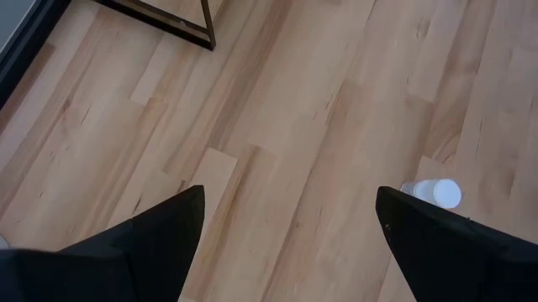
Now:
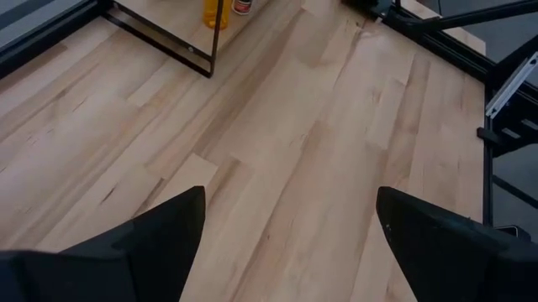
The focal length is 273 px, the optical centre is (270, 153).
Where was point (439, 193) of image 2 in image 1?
[499, 148]
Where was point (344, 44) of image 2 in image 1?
out of view
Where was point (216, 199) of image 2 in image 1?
[240, 194]
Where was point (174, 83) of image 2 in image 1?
[175, 66]
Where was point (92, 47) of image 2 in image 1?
[80, 39]
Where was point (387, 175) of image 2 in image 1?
[432, 137]
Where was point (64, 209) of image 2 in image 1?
[102, 224]
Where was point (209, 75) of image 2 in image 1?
[212, 47]
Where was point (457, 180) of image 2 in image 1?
[527, 127]
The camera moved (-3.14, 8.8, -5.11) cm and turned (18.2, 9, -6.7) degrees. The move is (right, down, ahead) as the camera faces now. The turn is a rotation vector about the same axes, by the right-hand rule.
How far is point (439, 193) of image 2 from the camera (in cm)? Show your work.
Match in image 1: (499, 148)
Lens distortion: small
Without the rotation = (499, 148) rotated by (-18.2, -9, 6.7) degrees = (439, 256)
Parallax in y = 256 - 193 = 63 px
Pixels from centre = 256 - 153 = 103 px
Depth = (focal length * move down - pixels from centre * move ahead) / parallax = (273 * 8.8 - 103 * (-5.11)) / 63 = (2402.4 - (-526.33)) / 63 = 2928.73 / 63 = 46.5 cm
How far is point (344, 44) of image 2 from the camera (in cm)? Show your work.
Match in image 1: out of view, so can't triangulate
Estimated depth ~ 57.3 cm
